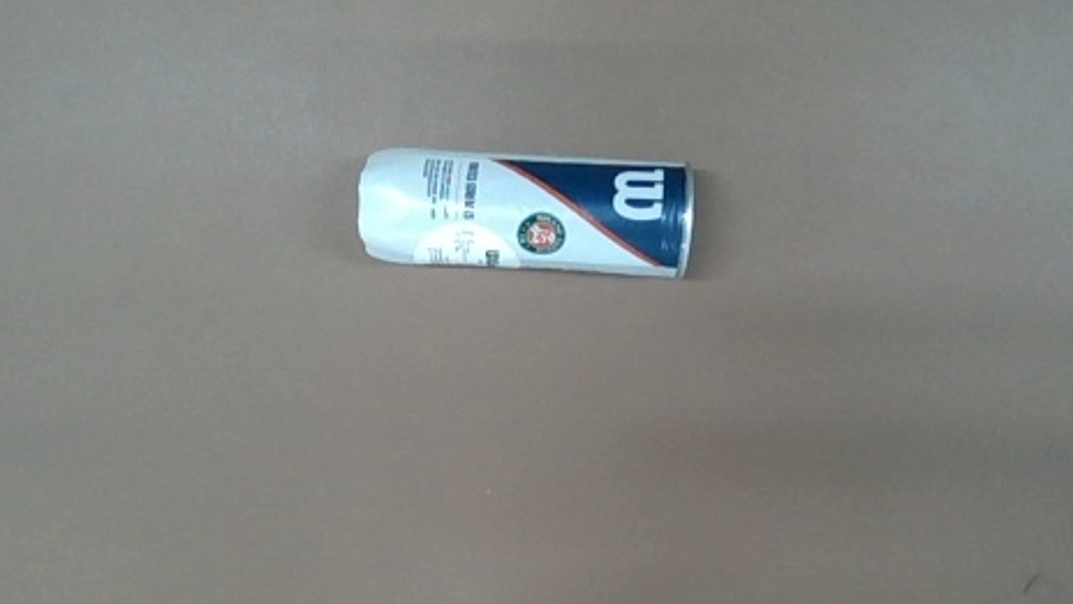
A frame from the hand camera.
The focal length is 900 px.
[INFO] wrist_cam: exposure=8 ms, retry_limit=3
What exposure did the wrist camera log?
The log shows an exposure of 8 ms.
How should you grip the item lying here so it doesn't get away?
Gently around its middle, so it doesn't roll.
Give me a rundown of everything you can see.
A white and navy can with a red stripe is lying on its side on a plain brownish surface. It has a large white W near one end, a round emblem and some small printed text. The rest of the surface is almost empty, apart from a small dark mark near the bottom right corner.
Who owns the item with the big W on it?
Can't tell from a photo.
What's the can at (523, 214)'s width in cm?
6.9
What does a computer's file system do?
It organises how files are stored, named and found on a storage device.
